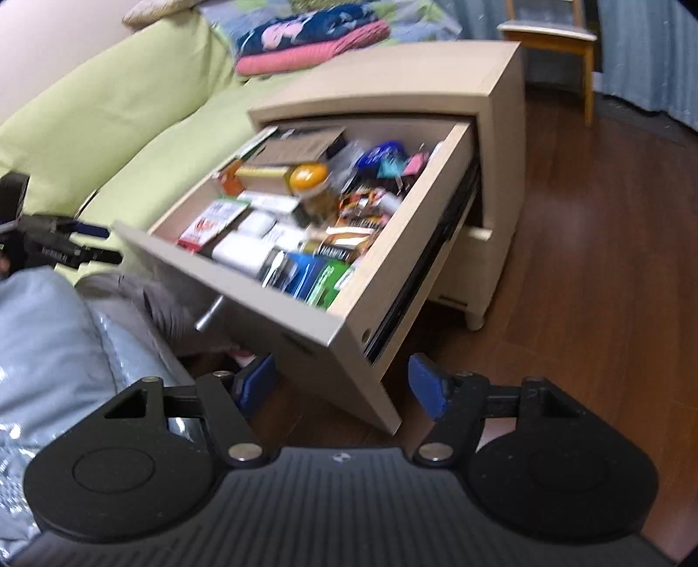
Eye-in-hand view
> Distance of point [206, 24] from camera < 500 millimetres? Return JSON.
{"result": false}
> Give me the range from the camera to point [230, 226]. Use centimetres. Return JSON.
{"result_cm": 41.3}
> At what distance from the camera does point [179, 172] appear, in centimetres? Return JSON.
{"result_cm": 59.7}
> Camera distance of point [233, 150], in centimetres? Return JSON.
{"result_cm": 64.3}
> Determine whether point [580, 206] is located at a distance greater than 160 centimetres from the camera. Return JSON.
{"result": false}
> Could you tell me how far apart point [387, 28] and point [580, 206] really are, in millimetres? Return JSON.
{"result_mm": 869}
